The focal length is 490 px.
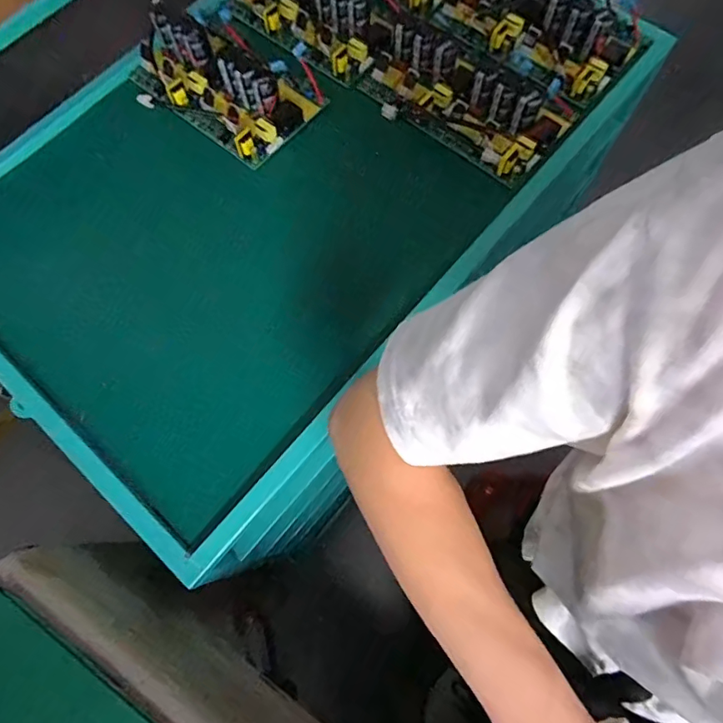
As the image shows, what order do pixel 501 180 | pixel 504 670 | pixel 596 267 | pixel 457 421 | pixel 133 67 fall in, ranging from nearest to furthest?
pixel 596 267, pixel 457 421, pixel 504 670, pixel 501 180, pixel 133 67

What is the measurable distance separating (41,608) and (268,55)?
692 mm

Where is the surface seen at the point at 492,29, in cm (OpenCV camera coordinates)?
(17.0, -43.1, 63.8)

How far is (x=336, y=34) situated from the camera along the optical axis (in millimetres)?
654

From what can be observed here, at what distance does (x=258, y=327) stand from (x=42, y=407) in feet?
0.79

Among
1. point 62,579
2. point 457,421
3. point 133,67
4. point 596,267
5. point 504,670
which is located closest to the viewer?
point 596,267

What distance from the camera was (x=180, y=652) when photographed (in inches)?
16.31

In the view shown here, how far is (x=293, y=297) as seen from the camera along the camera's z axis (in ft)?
2.02

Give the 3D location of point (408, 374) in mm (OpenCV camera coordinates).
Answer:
(26, 7, 279)

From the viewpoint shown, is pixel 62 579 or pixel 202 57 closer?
pixel 62 579

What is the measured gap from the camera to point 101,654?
1.185 ft

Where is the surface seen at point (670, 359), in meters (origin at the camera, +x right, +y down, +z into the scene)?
(0.099, -0.001, 0.161)

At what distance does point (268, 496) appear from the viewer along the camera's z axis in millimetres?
535

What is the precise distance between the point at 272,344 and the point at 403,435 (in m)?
0.34

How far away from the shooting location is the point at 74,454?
0.47 m

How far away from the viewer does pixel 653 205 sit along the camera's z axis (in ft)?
0.50

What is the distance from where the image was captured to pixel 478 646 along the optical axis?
304mm

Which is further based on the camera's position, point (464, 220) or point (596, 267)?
point (464, 220)

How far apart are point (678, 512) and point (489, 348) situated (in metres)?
0.11

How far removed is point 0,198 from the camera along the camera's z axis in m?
0.65

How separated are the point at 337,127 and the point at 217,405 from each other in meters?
0.38

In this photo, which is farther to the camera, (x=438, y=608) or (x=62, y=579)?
(x=62, y=579)

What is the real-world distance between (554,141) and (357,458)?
1.566 ft
